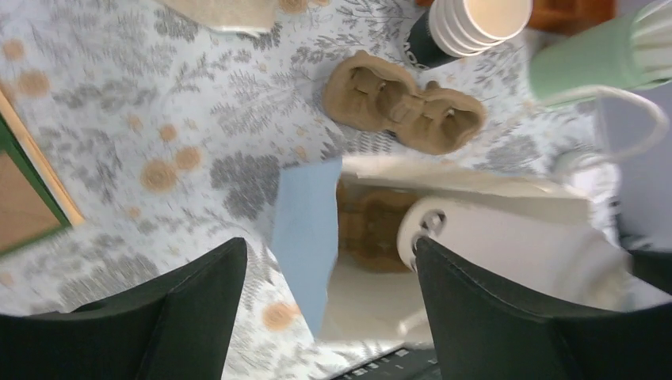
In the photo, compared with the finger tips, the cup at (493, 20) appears higher.
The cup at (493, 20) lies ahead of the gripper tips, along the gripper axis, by 28.9cm.
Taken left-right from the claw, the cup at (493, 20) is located 16.6cm to the right.
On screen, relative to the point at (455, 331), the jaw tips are higher.
